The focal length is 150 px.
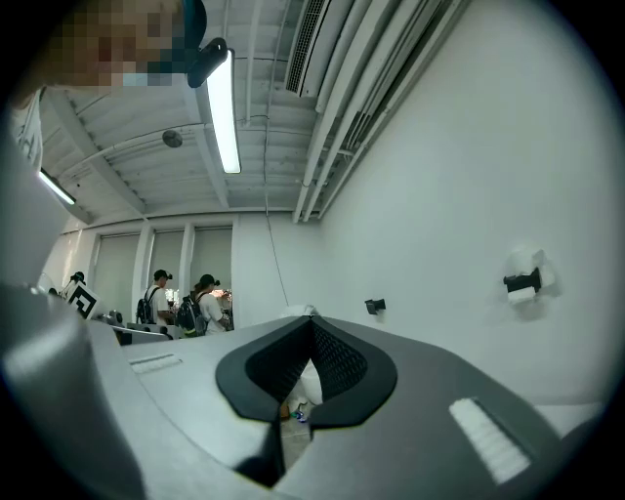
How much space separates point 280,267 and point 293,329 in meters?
2.242

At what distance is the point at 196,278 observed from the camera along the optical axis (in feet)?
6.423

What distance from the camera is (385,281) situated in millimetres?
1223

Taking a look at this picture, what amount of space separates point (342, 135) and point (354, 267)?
4.534ft

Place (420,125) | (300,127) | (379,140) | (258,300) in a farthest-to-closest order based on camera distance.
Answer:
(258,300), (300,127), (379,140), (420,125)

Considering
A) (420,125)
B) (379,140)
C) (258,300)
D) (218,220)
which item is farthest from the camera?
(218,220)

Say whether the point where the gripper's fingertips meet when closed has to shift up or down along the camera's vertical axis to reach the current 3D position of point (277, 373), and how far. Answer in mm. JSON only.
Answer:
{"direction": "down", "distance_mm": 23}

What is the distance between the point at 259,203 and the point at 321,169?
4.140 ft

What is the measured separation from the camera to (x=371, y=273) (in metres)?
1.401

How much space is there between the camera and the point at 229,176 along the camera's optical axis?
5.777 feet

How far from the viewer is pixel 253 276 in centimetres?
208.9

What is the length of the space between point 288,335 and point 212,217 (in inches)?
108.25

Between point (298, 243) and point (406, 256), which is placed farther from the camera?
point (298, 243)

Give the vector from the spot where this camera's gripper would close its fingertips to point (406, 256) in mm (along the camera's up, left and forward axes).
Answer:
(-34, -703, 896)

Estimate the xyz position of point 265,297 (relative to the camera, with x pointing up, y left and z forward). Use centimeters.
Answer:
(-77.1, 71.8, 203.4)

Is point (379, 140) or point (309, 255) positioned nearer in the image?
point (379, 140)

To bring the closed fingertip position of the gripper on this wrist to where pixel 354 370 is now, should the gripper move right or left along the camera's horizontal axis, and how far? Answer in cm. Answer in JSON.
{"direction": "right", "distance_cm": 2.8}

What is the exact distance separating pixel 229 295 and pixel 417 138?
2.814 metres

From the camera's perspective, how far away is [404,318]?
1002 millimetres

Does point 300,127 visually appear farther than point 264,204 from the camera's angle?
No

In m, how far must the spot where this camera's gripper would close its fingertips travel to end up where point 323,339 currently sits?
0.025

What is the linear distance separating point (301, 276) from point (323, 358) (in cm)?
223.1

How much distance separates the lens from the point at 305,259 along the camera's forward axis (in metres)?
2.377

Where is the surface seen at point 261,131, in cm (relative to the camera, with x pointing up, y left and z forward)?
(120.7, 56.2, 129.1)

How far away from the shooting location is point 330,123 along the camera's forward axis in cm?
103.1

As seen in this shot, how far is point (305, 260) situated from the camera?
2.373 metres

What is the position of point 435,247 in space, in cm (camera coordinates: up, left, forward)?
(-1.8, -76.6, 78.2)
